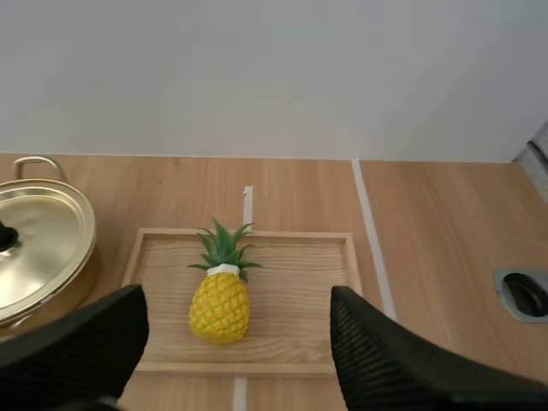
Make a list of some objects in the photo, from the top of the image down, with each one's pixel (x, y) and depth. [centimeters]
- gold metal pot: [48, 228]; 33.9 cm
- yellow toy pineapple: [219, 312]; 29.9 cm
- wooden tray: [288, 334]; 34.5 cm

